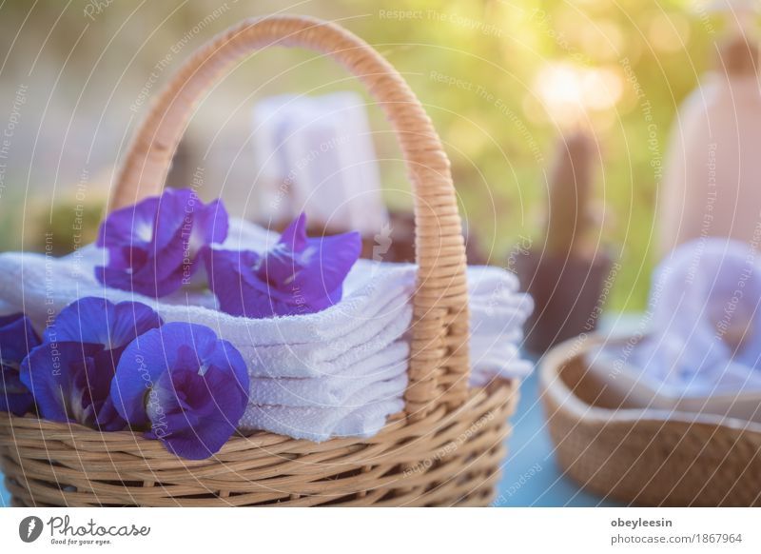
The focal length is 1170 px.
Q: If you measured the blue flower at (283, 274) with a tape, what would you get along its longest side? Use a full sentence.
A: The physical length of the blue flower at (283, 274) comes to roughly 1.9 inches.
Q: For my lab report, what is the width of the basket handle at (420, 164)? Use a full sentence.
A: The basket handle at (420, 164) is roughly 5.2 inches across.
